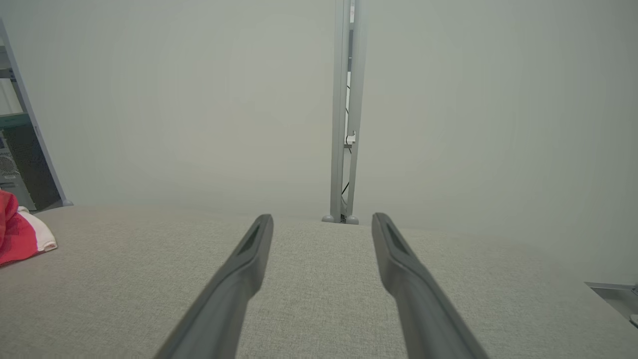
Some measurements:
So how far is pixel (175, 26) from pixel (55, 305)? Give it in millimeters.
669 millimeters
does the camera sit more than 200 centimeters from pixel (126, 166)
no
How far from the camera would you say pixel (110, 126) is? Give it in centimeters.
72.9 centimeters
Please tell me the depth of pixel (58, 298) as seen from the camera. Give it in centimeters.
26.5 centimeters
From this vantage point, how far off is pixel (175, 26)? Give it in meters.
0.611 meters
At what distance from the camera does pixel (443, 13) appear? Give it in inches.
21.1 inches
